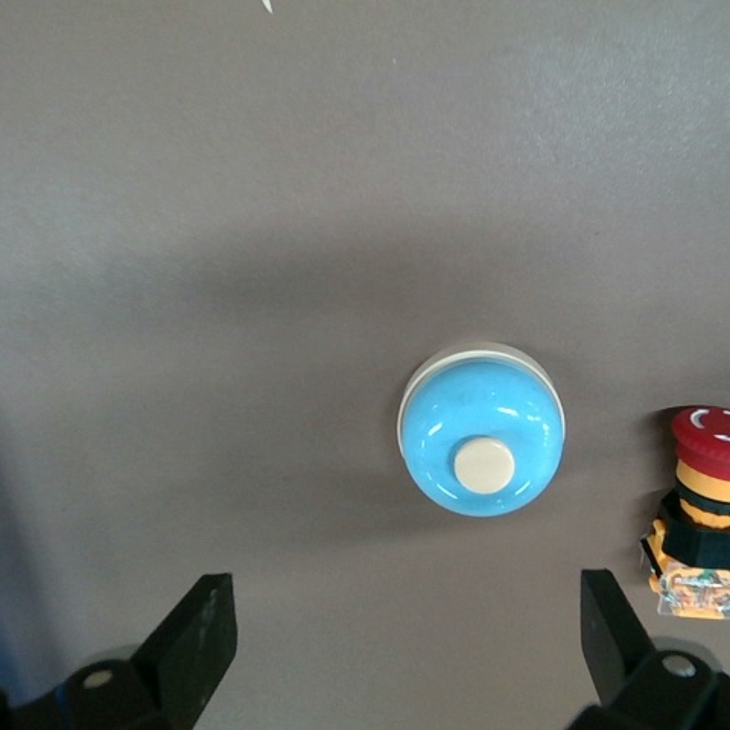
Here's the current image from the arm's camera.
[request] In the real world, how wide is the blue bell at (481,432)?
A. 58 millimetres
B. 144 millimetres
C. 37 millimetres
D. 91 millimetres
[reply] A. 58 millimetres
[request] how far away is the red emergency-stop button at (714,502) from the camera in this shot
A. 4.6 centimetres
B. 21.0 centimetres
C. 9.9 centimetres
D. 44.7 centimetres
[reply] B. 21.0 centimetres
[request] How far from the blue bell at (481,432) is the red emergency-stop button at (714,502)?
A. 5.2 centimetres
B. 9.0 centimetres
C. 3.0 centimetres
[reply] B. 9.0 centimetres
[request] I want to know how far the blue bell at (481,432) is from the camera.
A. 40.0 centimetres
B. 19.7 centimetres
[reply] B. 19.7 centimetres
